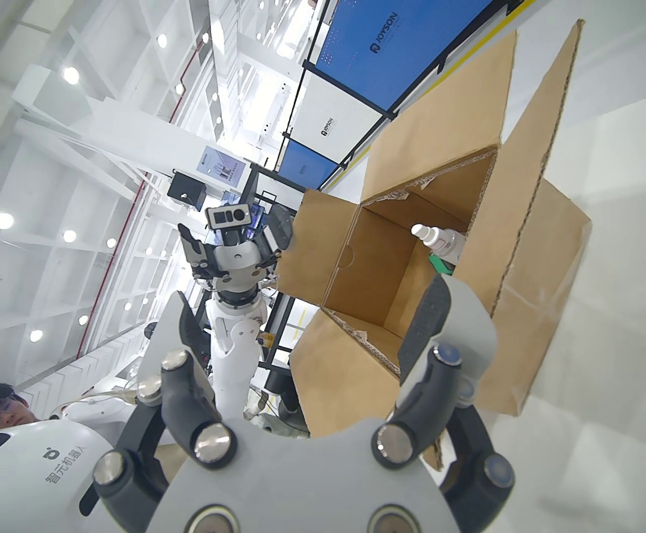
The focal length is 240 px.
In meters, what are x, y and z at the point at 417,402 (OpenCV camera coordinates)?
(0.027, 0.036, 0.064)

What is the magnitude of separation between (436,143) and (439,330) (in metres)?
0.29

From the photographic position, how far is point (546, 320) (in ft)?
0.81

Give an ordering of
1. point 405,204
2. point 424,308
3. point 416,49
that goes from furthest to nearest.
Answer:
point 416,49
point 405,204
point 424,308

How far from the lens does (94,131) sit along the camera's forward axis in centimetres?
303.2

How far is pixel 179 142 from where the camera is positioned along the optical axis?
3.29 meters

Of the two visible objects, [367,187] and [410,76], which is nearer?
[367,187]

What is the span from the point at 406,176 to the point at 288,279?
30.4 centimetres

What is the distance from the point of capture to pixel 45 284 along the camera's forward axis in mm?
3908

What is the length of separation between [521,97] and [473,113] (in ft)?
5.03

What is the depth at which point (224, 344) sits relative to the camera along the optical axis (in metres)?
0.42

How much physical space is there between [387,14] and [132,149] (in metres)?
3.41

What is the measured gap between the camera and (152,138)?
10.539 feet

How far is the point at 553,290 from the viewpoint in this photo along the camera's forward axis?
9.65 inches

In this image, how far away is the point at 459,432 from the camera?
7.7 cm

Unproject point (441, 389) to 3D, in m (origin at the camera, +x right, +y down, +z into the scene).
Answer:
(0.034, 0.033, 0.065)

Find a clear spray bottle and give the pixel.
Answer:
[439, 240]

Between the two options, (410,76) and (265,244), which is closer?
(265,244)
